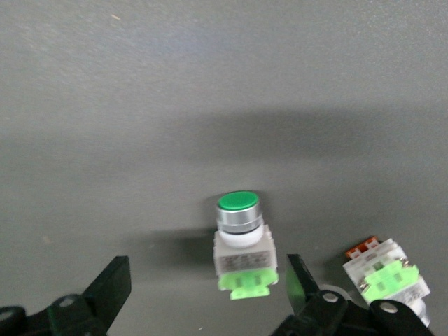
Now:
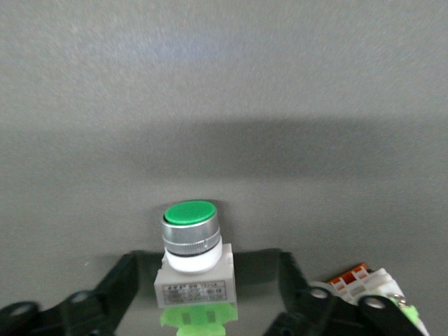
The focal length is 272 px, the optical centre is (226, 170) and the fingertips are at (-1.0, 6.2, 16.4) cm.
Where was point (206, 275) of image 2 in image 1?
[253, 248]
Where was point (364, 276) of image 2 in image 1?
[375, 246]
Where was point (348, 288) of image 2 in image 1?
[363, 255]
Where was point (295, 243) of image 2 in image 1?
[318, 221]
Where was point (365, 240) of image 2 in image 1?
[375, 217]
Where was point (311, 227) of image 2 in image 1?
[331, 208]
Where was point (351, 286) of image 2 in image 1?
[365, 254]
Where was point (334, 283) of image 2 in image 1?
[351, 253]
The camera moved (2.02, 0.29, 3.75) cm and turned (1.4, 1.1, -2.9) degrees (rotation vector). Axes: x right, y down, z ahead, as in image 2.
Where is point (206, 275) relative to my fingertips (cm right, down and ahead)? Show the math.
In image 1: (253, 248)
Lens distortion: small
Without the rotation = (253, 248) rotated by (-1.4, -1.1, 2.9) degrees = (244, 256)
Shift in x = 244 - 206 = 38 px
Pixels from centre = 244 - 226 = 18 px
Depth = (focal length × move right - pixels from centre × move ahead) / shift = (272 × 2.02 - 18 × 3.75) / 38 = (549.44 - 67.5) / 38 = 481.94 / 38 = 12.7 cm
Right of the camera = (x - centre x) × depth / focal length = (206 - 226) × 12.7 / 272 = -0.9 cm
Down from the camera = (y - centre y) × depth / focal length = (275 - 170) × 12.7 / 272 = 4.9 cm
From the fingertips = (right, down, depth) - fingertips = (-0.9, 4.9, 12.7) - (-1.0, 6.2, 16.4) = (0.1, -1.3, -3.7) cm
Between the fingers? maybe
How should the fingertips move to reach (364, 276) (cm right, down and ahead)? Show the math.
In image 1: (375, 246)
Lens distortion: small, but there's too little parallax to triangulate reliably
Depth ≈ 14.7 cm
Right of the camera ≈ 7.6 cm
Down from the camera ≈ 5.8 cm
From the fingertips = (right, down, depth) - fingertips = (7.6, 5.8, 14.7) - (-1.0, 6.2, 16.4) = (8.6, -0.4, -1.7) cm
Between the fingers? no
